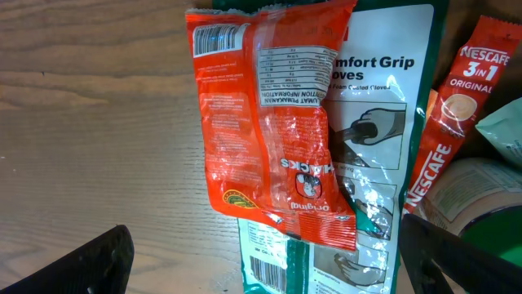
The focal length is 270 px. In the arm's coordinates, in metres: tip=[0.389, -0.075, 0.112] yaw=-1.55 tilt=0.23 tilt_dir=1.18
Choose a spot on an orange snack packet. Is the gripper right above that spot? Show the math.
Orange snack packet: pixel (265, 52)
Spot straight below the gripper: (283, 167)
Error right in the picture ≈ -0.013 m
Error up in the picture ≈ 0.064 m
Picture right, in the arm's axes = (cos(yaw), sin(yaw)) = (cos(-1.55), sin(-1.55)) = (0.021, -1.000)
Picture up, in the arm's axes = (-sin(yaw), cos(yaw)) = (1.000, 0.021)
Move = error right × picture right + error up × picture up = -0.013 × (0.021, -1.000) + 0.064 × (1.000, 0.021) = (0.064, 0.014) m
New position = tip + move = (0.389, -0.075) + (0.064, 0.014) = (0.453, -0.061) m
Length of the move = √(0.064² + 0.014²) = 0.066 m
Lined up (within 0.02 m)? 0.066 ≥ 0.02, so no
